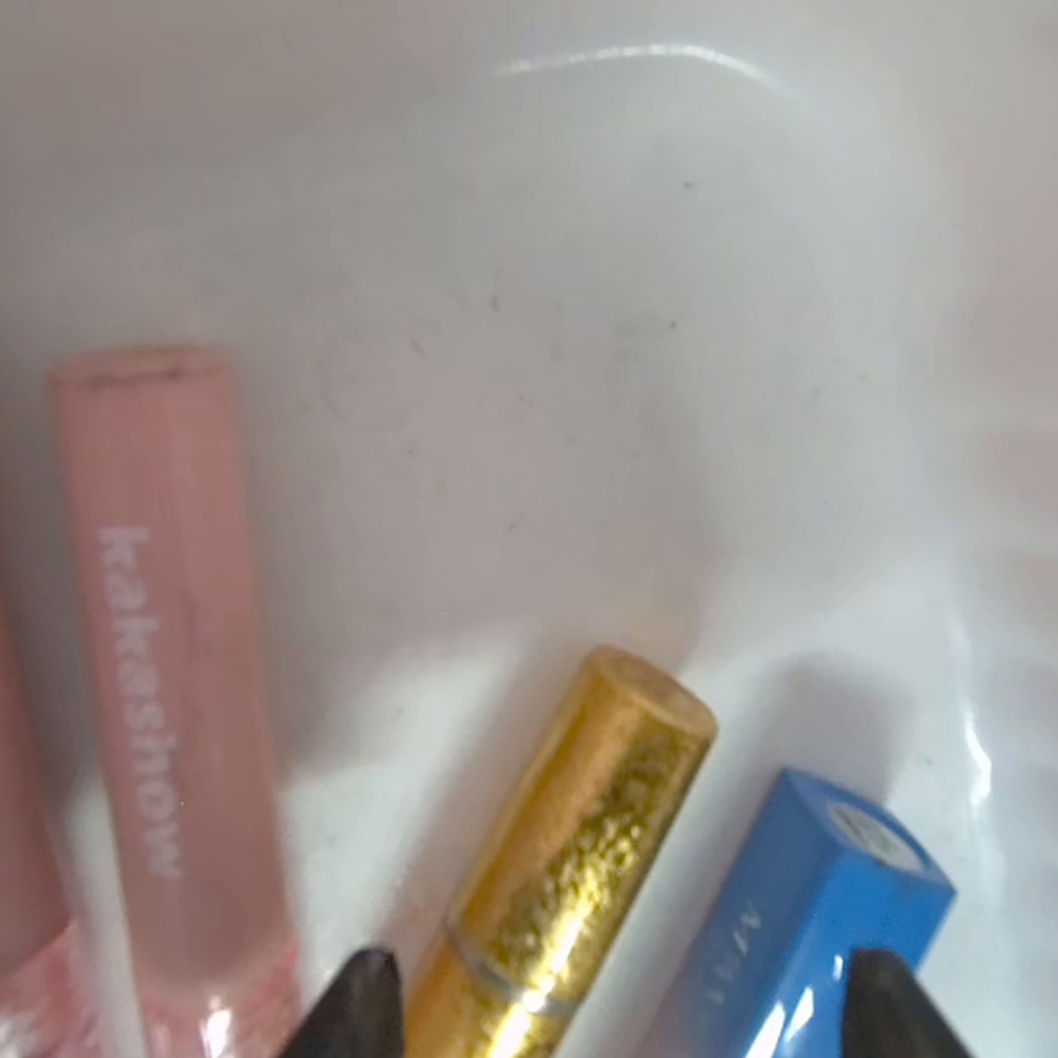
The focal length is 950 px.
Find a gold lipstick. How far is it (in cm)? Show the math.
Pixel: (602, 791)
Endpoints: (445, 929), (582, 999)
Span in pixels = √((582 − 445)² + (999 − 929)²) = 154 px
Physical span ≈ 1.7 cm
Distance = focal length × physical span ÷ span in pixels = 950 × 1.7 ÷ 154 = 10.5 cm
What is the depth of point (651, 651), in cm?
11.9
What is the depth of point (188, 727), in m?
0.095
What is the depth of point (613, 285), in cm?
10.8
